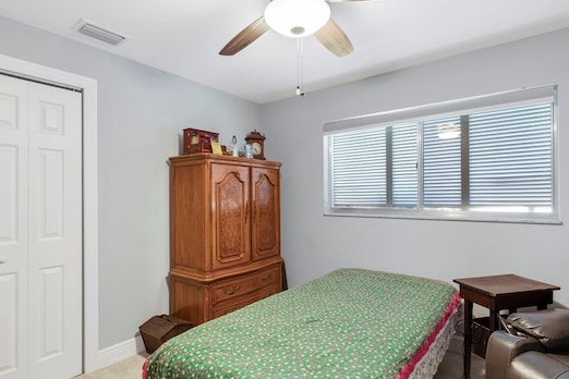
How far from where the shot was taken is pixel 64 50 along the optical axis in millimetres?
2404

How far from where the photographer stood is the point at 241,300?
308cm

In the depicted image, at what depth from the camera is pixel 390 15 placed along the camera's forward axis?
6.89ft

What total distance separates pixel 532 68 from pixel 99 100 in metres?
3.34

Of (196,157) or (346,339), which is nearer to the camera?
(346,339)

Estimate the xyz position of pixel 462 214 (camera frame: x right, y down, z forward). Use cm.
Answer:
(155, 21, 276)

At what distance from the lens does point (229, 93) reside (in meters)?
3.68

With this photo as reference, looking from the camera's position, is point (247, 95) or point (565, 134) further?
point (247, 95)

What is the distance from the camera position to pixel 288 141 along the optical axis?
3877 mm

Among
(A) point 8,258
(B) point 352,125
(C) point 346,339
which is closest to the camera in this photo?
(C) point 346,339

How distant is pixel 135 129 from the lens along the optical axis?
2.83m

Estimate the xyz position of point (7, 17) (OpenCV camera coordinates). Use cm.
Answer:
(-181, -112, 216)

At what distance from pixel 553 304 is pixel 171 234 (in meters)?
3.17

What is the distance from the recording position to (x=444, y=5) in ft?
6.52

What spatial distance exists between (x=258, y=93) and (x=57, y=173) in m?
2.14

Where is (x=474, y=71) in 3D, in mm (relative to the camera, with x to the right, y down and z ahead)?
(1572, -975, 2637)

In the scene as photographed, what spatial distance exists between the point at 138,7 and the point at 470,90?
8.35 ft

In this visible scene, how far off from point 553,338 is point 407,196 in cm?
168

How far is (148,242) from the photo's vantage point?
9.53 feet

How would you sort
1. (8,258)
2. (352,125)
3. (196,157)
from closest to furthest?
1. (8,258)
2. (196,157)
3. (352,125)

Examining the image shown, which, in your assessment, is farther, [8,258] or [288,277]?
[288,277]

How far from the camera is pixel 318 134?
361 cm

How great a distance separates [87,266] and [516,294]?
3.01m
